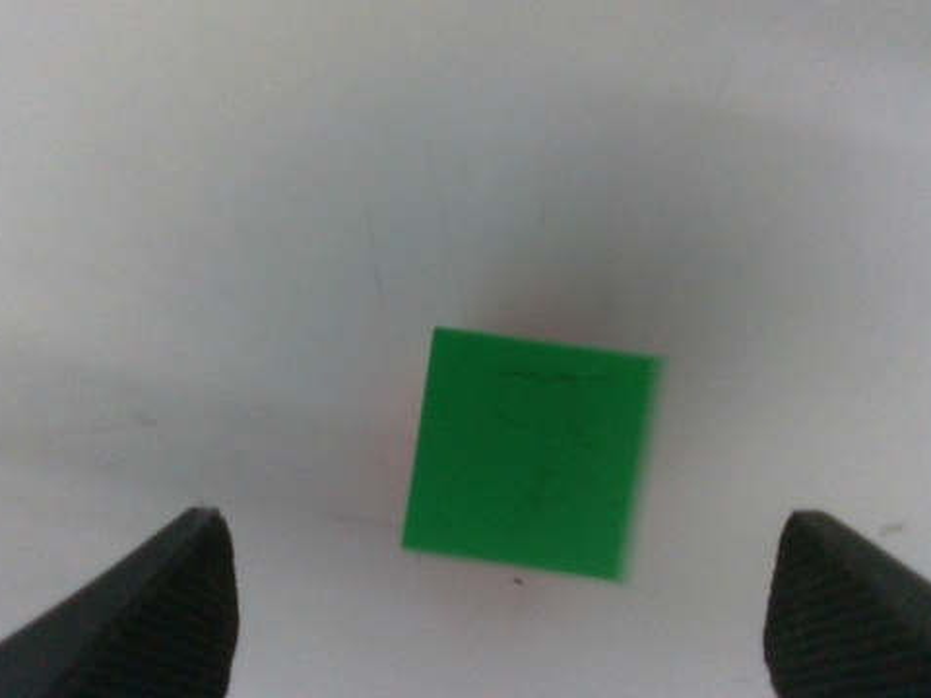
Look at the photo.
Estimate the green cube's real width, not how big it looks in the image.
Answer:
4.9cm or so.
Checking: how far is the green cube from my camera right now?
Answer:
Close to 19.3cm.
